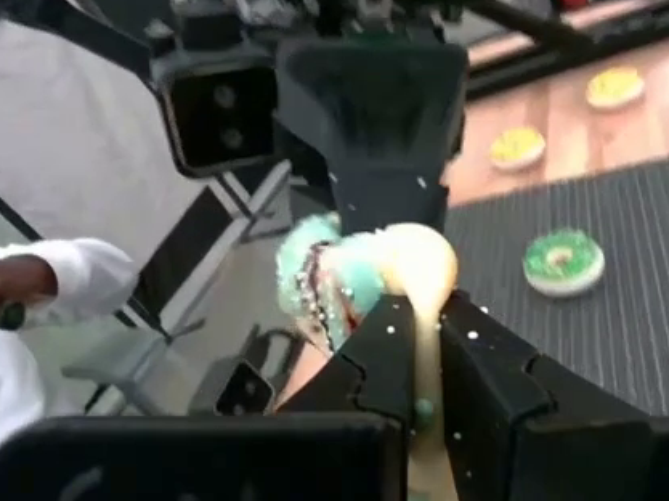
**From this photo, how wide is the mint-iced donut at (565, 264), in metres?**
0.049

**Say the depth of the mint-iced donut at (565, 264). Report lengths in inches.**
12.9

